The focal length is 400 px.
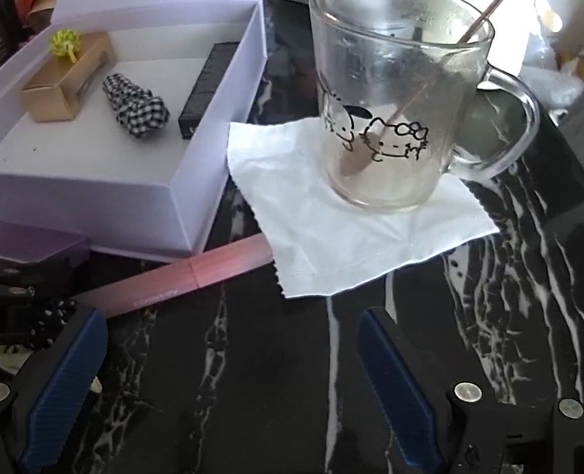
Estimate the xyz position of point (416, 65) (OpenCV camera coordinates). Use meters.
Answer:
(0.049, -0.064, 0.135)

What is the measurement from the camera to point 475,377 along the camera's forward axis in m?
0.163

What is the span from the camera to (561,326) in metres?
0.174

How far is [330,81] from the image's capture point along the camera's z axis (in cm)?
16.6

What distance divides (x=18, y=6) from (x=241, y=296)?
44.7 centimetres

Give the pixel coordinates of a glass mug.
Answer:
[400,99]

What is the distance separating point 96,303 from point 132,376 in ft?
0.135

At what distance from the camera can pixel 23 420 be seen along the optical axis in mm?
61

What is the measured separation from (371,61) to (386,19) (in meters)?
0.064

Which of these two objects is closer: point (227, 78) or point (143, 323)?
point (143, 323)

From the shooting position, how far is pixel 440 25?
17.3 centimetres

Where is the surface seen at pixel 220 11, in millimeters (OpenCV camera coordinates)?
(-57, -193, 295)

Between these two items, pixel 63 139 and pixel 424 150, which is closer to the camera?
pixel 424 150

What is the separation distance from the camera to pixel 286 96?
297 mm

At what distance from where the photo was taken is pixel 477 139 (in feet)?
0.868

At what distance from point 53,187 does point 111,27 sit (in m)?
0.233

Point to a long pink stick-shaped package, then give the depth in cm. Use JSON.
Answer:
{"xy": [177, 278], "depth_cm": 18.5}

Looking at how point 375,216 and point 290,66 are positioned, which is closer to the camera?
point 375,216

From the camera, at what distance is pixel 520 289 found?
0.622 feet

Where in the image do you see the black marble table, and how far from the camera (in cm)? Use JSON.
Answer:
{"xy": [304, 407], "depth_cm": 15.9}

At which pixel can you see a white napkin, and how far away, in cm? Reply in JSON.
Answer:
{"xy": [355, 227], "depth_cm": 21.4}
